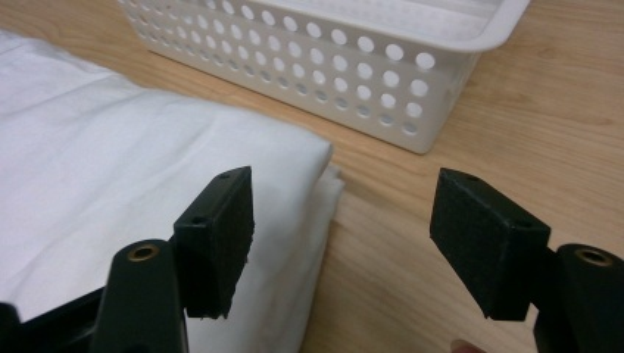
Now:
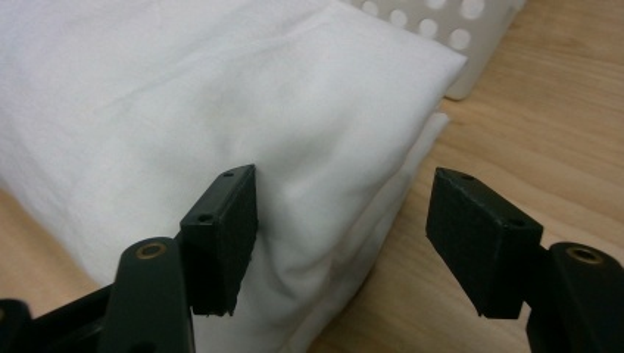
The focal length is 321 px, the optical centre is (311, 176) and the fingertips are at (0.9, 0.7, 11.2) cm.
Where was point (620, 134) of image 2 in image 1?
[560, 183]
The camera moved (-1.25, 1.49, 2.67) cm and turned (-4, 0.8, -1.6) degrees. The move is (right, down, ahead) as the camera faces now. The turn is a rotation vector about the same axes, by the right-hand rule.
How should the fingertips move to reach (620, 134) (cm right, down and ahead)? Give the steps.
Same point in image 1: (560, 183)
Lens distortion: small
With the camera's turn undone = (560, 183) rotated by (4, -0.8, 1.6) degrees = (553, 167)
Shift in x = 553 - 620 = -67 px
Pixels from centre = 553 - 311 = 242 px
Depth = (focal length * move right - pixels from centre * move ahead) / shift = (321 * (-1.25) - 242 * 2.67) / (-67) = (-401.25 - 646.14) / (-67) = -1047.39 / (-67) = 15.6 cm
Right of the camera = (x - centre x) * depth / focal length = (620 - 311) * 15.6 / 321 = 15.0 cm
Down from the camera = (y - centre y) * depth / focal length = (134 - 176) * 15.6 / 321 = -2.0 cm
From the fingertips = (right, down, depth) - fingertips = (15.0, -2.0, 15.6) - (0.9, 0.7, 11.2) = (14.1, -2.7, 4.4) cm
Between the fingers? no
